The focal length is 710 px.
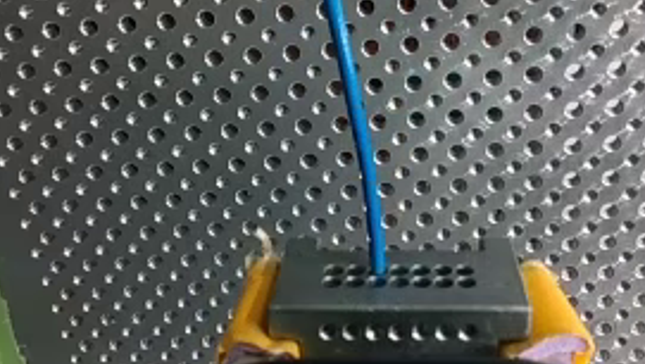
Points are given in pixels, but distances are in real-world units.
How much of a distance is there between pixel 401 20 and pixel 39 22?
0.597 feet

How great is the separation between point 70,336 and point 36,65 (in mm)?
180

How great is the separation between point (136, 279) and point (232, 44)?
0.536 feet

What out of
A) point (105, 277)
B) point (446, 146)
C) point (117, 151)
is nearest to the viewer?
point (446, 146)

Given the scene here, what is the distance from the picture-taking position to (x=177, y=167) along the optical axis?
1.326ft

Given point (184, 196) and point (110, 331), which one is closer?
point (184, 196)

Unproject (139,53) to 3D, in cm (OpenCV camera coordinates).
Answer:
(-9.3, -6.6, 37.7)

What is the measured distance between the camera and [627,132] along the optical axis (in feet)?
1.170

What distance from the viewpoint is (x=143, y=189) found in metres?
0.414

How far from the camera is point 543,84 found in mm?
352

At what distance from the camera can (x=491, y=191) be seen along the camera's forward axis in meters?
0.383

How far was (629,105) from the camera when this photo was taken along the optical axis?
350 mm

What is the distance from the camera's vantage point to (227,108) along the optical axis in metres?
0.383

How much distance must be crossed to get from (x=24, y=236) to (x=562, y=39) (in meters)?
0.323

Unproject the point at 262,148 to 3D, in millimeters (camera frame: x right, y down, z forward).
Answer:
(-32, -18, 391)

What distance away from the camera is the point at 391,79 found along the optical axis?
0.363 metres

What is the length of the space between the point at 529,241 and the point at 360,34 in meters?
0.152

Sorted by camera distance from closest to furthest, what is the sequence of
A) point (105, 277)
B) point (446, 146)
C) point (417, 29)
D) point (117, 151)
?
point (417, 29)
point (446, 146)
point (117, 151)
point (105, 277)

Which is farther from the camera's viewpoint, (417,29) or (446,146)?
(446,146)

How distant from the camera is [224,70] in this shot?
1.226ft

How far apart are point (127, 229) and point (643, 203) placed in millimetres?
291

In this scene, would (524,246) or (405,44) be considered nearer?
(405,44)

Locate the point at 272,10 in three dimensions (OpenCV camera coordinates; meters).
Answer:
(-0.024, -0.084, 0.355)
